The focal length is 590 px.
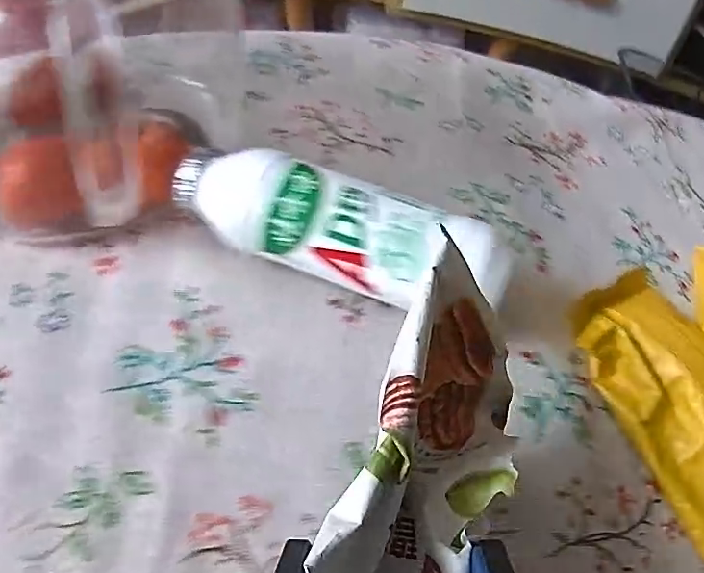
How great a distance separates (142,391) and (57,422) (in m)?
0.030

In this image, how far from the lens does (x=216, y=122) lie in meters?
0.241

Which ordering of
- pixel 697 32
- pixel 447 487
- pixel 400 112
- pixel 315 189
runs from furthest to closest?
1. pixel 697 32
2. pixel 400 112
3. pixel 315 189
4. pixel 447 487

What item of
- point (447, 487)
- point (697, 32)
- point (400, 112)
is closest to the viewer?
point (447, 487)

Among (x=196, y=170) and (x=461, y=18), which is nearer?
(x=196, y=170)

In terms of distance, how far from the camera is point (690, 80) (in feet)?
2.310

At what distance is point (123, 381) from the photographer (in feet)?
0.575

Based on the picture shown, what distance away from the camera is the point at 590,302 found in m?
0.218

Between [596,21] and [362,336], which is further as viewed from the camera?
[596,21]

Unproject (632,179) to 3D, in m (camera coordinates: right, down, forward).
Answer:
(0.150, -0.064, 0.294)

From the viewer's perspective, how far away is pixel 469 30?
748mm

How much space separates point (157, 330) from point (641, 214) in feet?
0.770

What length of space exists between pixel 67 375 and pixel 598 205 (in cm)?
24.4

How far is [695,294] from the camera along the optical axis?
233mm

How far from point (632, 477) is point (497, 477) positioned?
8.6 cm

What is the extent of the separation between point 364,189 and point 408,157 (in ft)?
0.267

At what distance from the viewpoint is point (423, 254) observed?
18.1cm

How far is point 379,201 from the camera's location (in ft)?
0.622

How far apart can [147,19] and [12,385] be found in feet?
0.419

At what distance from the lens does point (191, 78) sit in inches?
8.43

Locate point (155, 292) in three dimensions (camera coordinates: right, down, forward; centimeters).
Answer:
(-6.9, 0.0, 20.0)

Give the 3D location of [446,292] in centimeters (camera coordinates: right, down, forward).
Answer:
(1.9, 0.1, 12.0)
